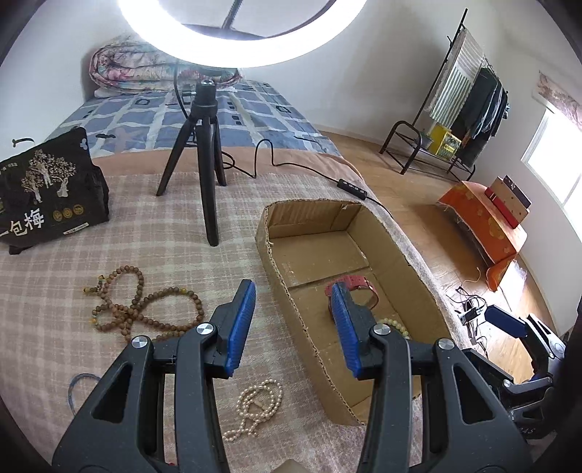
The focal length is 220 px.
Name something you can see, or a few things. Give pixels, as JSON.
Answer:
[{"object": "black snack bag", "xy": [47, 196]}]

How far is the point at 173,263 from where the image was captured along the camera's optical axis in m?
0.24

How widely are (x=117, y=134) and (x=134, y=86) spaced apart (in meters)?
0.48

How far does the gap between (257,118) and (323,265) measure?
0.60 metres

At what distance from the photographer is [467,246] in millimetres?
1213

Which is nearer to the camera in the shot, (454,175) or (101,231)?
(101,231)

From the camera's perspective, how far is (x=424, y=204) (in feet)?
4.56

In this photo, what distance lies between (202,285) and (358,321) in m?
0.20

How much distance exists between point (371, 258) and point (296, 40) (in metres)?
0.31

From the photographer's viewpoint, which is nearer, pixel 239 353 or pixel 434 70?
pixel 239 353

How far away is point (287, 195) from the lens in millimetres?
399

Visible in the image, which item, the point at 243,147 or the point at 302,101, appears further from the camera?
the point at 302,101

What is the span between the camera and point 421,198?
1.45 m

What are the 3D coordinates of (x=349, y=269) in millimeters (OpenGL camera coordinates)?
(82, -57, -309)

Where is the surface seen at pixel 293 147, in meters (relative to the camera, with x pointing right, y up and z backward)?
(0.005, 0.223, -0.584)

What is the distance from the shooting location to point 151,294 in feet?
0.67

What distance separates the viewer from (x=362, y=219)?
1.109 feet

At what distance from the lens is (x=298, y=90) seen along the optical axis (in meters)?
1.42
